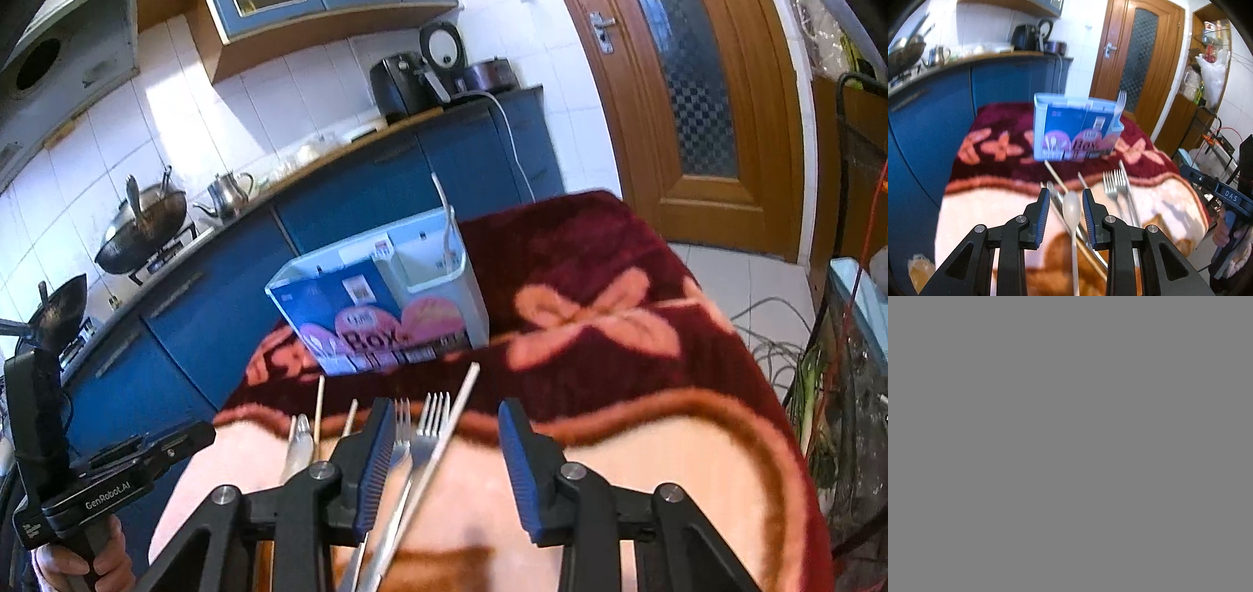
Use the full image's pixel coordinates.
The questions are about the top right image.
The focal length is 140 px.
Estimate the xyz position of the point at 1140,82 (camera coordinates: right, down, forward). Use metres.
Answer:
(0.769, -0.774, 1.205)

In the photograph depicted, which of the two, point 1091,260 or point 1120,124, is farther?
point 1120,124

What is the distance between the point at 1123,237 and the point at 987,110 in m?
0.515

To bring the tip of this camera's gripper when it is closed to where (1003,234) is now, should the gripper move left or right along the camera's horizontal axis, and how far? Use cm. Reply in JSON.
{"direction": "left", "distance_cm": 3.4}

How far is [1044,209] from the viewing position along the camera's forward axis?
0.094 meters

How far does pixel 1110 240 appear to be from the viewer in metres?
0.065

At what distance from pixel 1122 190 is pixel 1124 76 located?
1.414 meters

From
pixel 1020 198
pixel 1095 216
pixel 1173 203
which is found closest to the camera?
pixel 1095 216

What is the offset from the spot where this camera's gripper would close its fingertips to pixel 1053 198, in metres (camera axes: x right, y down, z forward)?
(-0.021, 0.031, 0.081)

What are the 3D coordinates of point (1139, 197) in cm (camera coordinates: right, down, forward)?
(13.9, 8.0, 23.8)

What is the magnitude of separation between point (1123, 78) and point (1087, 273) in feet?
5.159

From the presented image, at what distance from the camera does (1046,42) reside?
3.419ft

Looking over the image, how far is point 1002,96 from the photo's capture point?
64.2cm

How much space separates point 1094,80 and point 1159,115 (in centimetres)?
82.7

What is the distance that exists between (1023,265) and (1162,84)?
1686 mm

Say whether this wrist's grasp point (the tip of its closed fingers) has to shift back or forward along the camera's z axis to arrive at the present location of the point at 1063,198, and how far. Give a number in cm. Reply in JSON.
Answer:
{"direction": "forward", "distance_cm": 7.9}

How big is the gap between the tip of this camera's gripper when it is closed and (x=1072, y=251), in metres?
0.093

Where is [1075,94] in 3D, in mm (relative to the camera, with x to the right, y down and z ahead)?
(94, -722, 1535)

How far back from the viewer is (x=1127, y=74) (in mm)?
1198

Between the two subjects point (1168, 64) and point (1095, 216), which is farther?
point (1168, 64)

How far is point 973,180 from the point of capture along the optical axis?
8.26 inches

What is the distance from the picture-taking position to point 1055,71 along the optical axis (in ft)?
3.620

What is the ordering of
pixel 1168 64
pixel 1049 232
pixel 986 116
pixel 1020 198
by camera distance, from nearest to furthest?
pixel 1049 232 → pixel 1020 198 → pixel 986 116 → pixel 1168 64

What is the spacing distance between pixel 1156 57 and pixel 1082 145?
1493 mm

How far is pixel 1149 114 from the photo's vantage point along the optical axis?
4.420 feet

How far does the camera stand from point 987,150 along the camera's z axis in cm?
28.3

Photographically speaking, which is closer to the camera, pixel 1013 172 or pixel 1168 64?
pixel 1013 172
